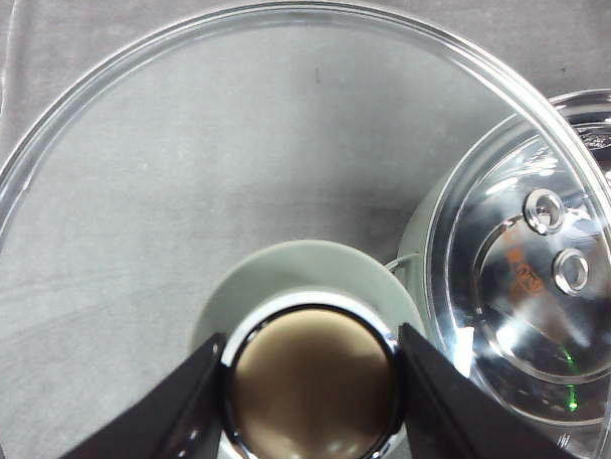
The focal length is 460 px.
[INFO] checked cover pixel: Not visible
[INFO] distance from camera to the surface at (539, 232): 333 millimetres
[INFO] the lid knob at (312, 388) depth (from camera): 82 millimetres
